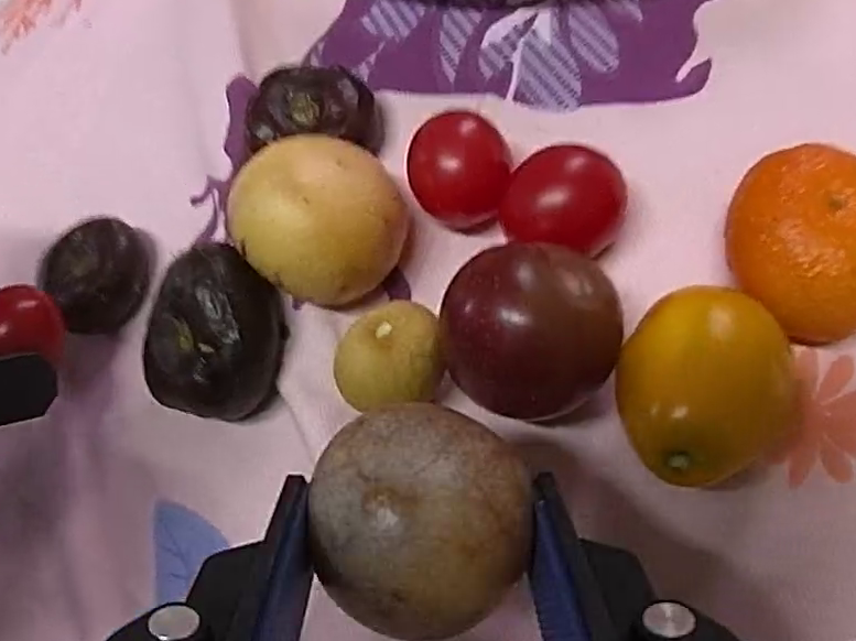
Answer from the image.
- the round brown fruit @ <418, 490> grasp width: 4 centimeters
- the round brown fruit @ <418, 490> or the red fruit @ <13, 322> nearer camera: the round brown fruit
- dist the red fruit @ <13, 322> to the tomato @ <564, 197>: 15 centimeters
